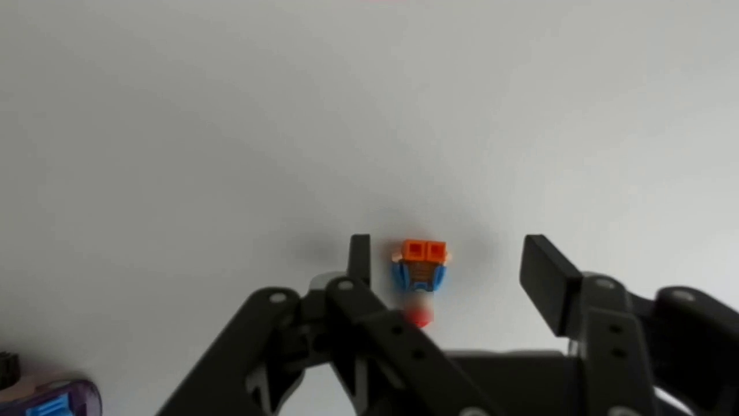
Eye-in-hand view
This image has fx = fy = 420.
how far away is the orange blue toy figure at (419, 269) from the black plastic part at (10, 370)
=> Around 15.6 centimetres.
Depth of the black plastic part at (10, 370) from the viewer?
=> The black plastic part at (10, 370) sits about 15.5 centimetres away.
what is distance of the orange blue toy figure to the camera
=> It's roughly 17.1 centimetres from the lens.
